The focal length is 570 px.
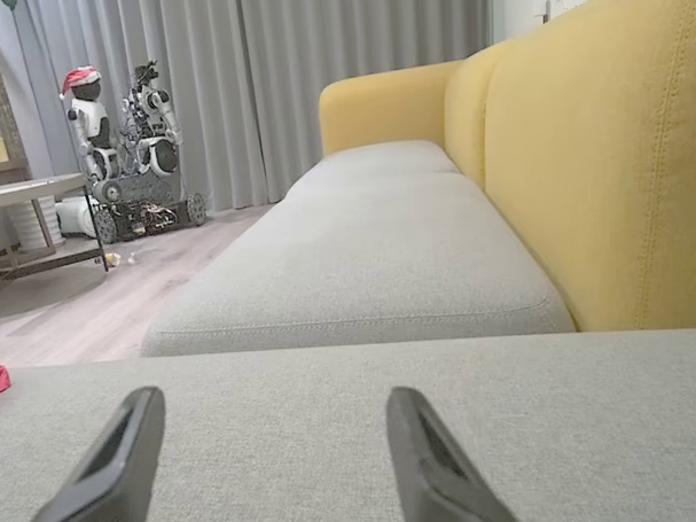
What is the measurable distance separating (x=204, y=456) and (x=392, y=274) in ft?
1.533

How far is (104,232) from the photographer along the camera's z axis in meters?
3.305

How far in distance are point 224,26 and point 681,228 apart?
3.655m

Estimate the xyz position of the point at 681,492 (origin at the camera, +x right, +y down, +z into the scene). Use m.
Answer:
(0.162, 0.113, 0.281)

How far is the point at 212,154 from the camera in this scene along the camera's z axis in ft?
12.947

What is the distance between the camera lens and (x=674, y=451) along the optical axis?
0.313 metres

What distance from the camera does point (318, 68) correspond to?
379.8cm

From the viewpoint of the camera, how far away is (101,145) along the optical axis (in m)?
3.681

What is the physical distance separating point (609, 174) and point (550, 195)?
230 mm

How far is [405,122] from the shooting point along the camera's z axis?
2.945 m

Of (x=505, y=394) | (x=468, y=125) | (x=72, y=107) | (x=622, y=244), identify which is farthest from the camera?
(x=72, y=107)

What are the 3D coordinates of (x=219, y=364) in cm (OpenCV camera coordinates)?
(-11.6, 9.3, 49.8)

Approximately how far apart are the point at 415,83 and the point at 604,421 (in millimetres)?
2721

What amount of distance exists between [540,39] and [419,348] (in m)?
0.837

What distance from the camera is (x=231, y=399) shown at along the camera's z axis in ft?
1.347

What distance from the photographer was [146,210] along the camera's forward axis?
11.186ft

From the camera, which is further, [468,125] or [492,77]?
[468,125]

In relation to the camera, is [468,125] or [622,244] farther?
[468,125]

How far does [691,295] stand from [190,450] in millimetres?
518

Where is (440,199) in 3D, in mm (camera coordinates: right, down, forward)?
(191, -125, 1271)

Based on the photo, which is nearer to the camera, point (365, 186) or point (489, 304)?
point (489, 304)

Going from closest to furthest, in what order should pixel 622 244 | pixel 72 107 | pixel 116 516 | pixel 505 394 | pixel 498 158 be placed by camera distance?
1. pixel 116 516
2. pixel 505 394
3. pixel 622 244
4. pixel 498 158
5. pixel 72 107

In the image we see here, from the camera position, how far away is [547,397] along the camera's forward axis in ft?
1.239
